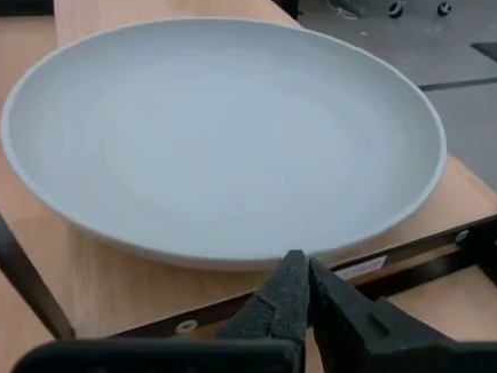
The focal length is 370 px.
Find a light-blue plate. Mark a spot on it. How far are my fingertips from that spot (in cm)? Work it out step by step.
Where the fingertips would meet: at (300, 264), depth ≈ 10.9 cm
Light-blue plate: at (229, 141), depth ≈ 19.1 cm
Forward = object depth − fingertip depth = 19.1 − 10.9 = 8.2 cm
Right of the fingertips ≈ -2.8 cm
Down from the fingertips ≈ -4.9 cm
Straight-line distance = √(forward² + right² + down²) = √(8.2² + (-2.8)² + (-4.9)²) = 10.0 cm
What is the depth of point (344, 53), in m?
0.21
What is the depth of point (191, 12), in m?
0.32
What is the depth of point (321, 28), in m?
2.70
